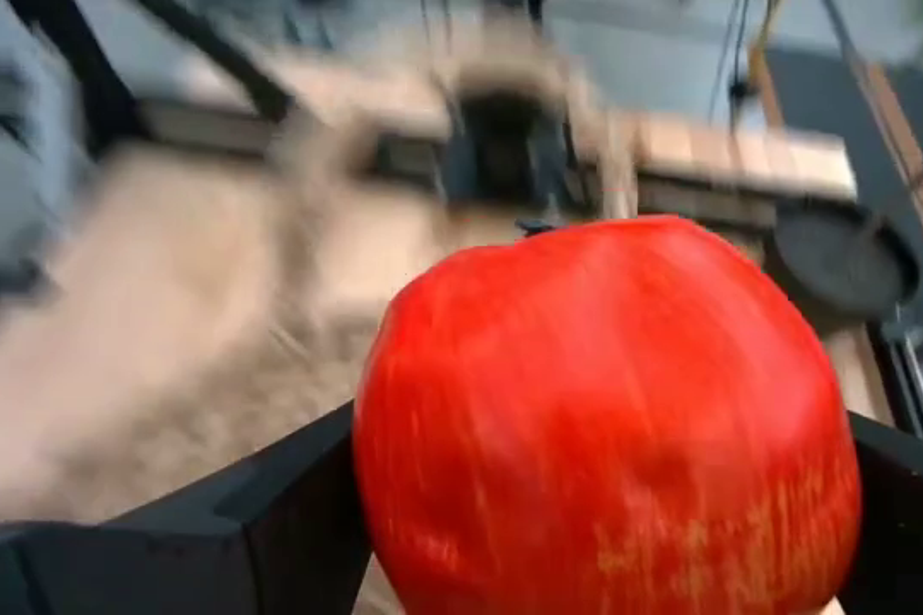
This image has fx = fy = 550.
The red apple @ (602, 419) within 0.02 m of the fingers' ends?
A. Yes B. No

B

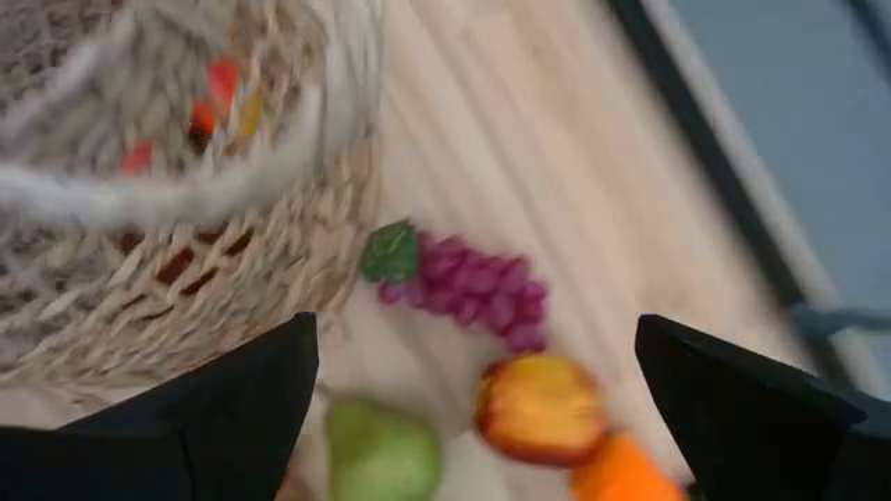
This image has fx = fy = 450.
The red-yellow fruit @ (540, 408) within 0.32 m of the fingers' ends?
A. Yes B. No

A

